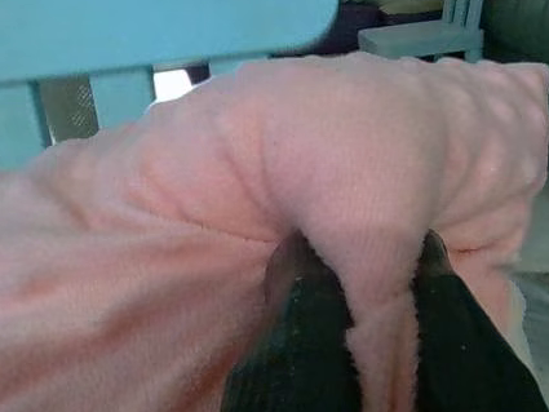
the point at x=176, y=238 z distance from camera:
4 inches
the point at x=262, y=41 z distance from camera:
16 inches
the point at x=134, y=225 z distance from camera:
4 inches
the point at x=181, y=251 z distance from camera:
4 inches
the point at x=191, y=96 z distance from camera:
5 inches
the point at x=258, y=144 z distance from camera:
4 inches
